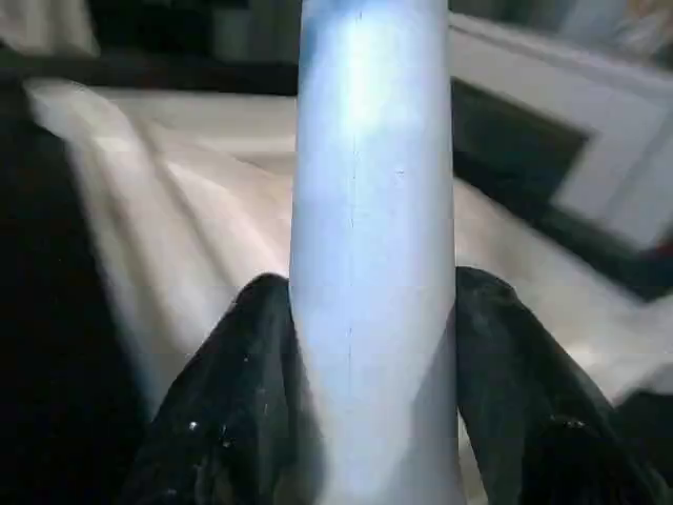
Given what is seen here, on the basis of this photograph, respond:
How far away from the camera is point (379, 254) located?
3.43 inches

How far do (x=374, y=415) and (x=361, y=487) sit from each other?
14mm

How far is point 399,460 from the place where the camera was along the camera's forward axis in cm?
8.0

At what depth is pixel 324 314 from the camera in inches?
3.44

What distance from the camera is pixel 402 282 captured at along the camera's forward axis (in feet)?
0.283

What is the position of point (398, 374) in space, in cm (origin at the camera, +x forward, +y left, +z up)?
(8.2, -1.2, -2.3)

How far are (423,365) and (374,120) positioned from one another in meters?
0.056

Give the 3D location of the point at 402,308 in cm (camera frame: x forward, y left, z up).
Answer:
(8.5, -1.3, -1.0)

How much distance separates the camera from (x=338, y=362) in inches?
3.30

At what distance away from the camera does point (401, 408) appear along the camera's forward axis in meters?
0.081

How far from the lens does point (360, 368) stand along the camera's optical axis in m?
0.082

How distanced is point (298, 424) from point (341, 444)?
11mm

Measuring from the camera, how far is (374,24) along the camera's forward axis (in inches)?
3.87

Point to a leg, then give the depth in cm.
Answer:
(370, 211), 9.0 cm
